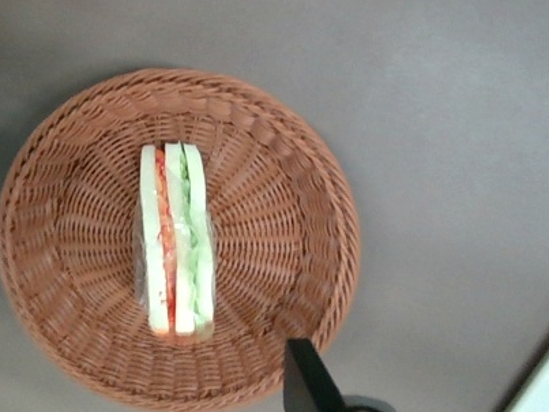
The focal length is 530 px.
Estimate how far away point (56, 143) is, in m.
0.419
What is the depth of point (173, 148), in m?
0.422
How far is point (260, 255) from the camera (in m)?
0.463
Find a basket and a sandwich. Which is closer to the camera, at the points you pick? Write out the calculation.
Basket: at (289, 247), depth ≈ 46.2 cm
Sandwich: at (175, 239), depth ≈ 38.6 cm
Depths: 38.6 < 46.2
Answer: sandwich
